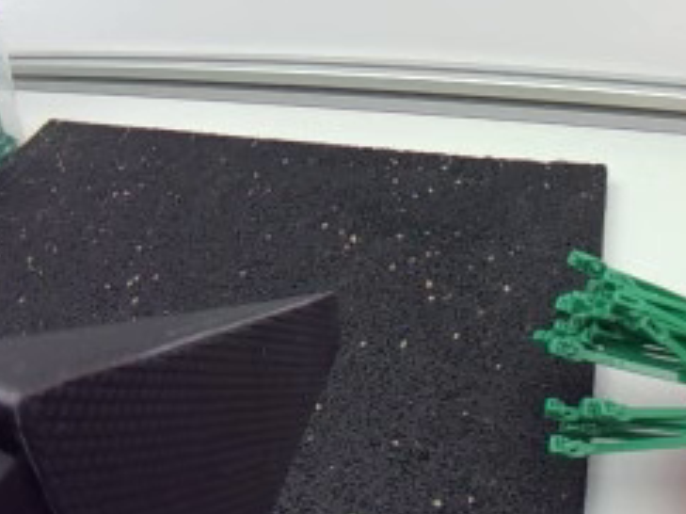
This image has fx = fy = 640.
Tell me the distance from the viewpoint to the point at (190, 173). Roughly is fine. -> About 55 centimetres from the camera.
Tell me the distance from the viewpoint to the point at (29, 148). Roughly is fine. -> About 64 centimetres from the camera.
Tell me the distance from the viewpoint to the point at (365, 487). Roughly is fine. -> About 32 centimetres from the camera.
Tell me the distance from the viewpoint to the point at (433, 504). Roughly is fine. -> About 30 centimetres from the camera.
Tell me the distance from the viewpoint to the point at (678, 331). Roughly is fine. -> About 25 centimetres from the camera.
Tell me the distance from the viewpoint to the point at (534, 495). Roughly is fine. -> About 29 centimetres from the camera.
